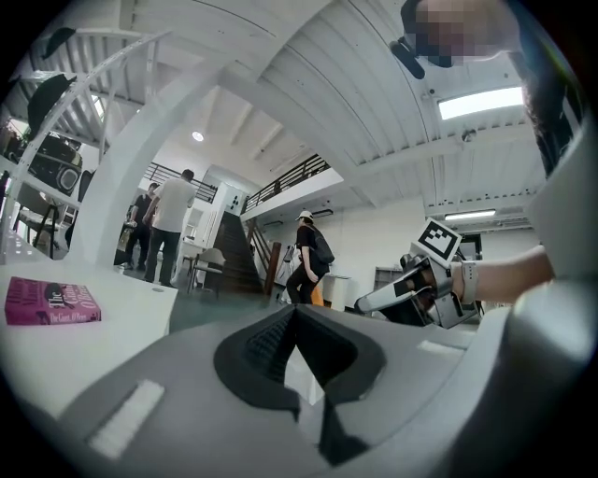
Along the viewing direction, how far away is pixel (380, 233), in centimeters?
About 283.0 cm.

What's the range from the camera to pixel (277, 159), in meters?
Somewhere near 6.607 m.

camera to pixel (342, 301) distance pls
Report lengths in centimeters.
Roughly 266.1 cm.

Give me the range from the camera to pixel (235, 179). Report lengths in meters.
It's about 6.614 m away.

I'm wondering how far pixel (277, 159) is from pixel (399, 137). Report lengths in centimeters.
About 626.7 cm apart.

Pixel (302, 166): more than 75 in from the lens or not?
yes

